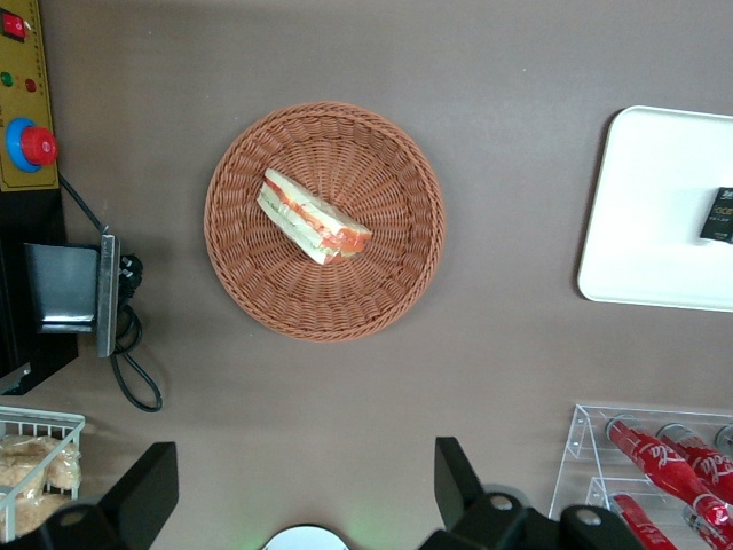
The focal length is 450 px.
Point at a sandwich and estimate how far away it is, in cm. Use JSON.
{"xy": [312, 219], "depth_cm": 49.2}
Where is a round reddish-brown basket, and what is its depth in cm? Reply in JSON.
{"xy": [379, 298], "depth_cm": 59.8}
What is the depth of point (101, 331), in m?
0.528
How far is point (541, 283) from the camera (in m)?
0.635
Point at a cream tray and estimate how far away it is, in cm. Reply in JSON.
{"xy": [648, 228], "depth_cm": 62.2}
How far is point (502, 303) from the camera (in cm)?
63.9
